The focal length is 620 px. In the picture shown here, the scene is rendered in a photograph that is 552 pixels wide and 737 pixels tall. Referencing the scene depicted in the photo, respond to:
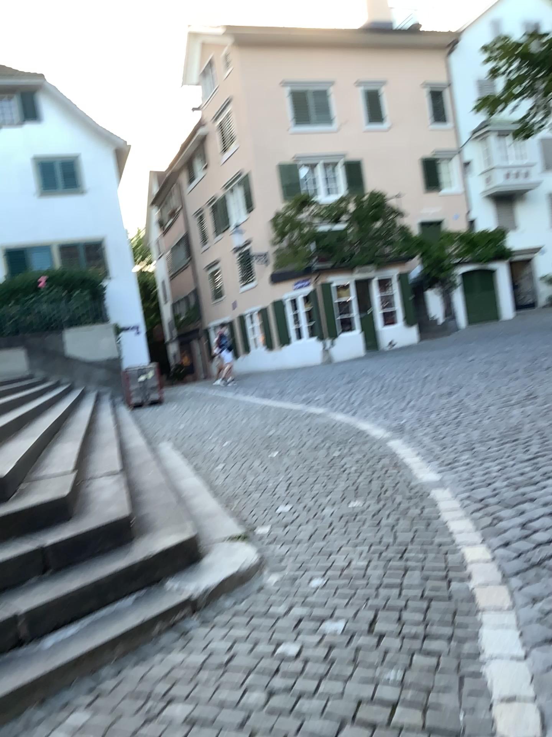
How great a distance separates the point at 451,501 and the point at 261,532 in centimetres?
128

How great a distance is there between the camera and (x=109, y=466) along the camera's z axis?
15.9ft

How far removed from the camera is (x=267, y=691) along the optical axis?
2.21 metres

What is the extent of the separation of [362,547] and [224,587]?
0.85m

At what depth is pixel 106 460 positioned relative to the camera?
16.3 feet

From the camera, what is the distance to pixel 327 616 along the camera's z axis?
2.72 m

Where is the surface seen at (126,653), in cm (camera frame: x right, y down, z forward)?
(-63, 124, 260)

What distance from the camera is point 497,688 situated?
208 centimetres

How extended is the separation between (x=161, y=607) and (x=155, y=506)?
140 cm

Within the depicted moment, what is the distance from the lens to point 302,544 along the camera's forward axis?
3.67m

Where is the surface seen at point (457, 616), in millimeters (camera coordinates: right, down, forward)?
(772, 1081, 2604)

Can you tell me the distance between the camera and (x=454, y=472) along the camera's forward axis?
4719 mm

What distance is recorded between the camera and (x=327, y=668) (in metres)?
2.31

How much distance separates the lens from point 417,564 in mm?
3180

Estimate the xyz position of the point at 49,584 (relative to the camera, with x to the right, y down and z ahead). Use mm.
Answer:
(-1061, 1051, 2891)

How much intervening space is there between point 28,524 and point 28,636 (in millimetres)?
831
